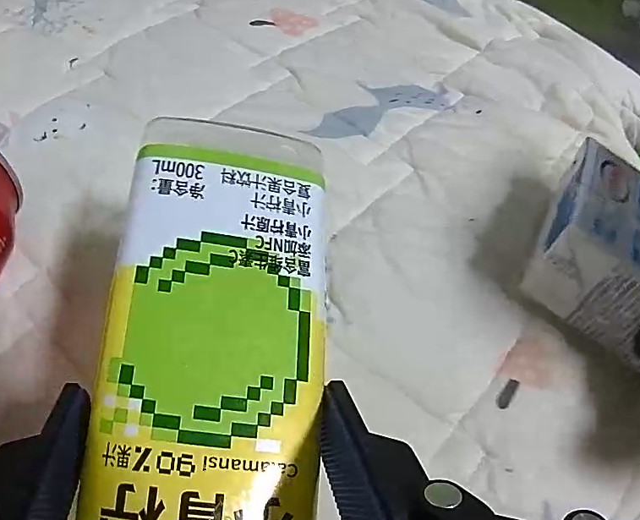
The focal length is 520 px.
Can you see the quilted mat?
yes

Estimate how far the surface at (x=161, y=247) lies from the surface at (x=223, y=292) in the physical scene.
approx. 0.7in

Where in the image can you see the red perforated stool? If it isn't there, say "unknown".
unknown

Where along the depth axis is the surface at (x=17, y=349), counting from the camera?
approx. 5.9in

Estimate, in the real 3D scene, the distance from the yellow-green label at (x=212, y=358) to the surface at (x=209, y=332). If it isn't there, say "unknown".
approx. 0.2in

